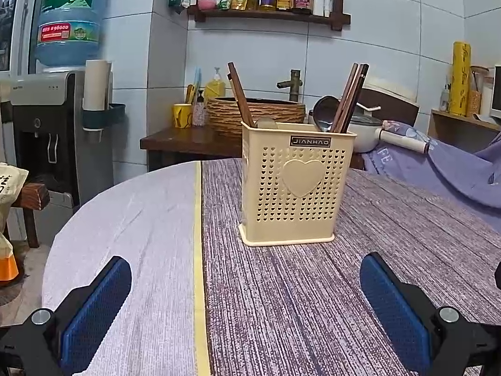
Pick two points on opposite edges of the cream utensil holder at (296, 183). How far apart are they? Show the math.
Physical size ≈ 13.5 cm
Edges: (242, 183), (344, 186)
Size in the image = √((344 − 242)² + (186 − 183)²) = 102 px
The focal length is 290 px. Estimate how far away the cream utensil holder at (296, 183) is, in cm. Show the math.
Distance from the camera = focal length × physical size / size in the image = 290 × 13.5 / 102 = 38.4 cm
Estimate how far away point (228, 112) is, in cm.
97.0
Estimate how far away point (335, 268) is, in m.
0.325
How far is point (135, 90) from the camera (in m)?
1.002
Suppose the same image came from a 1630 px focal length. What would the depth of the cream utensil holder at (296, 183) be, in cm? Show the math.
Distance from the camera = focal length × physical size / size in the image = 1630 × 13.5 / 102 = 215.7 cm
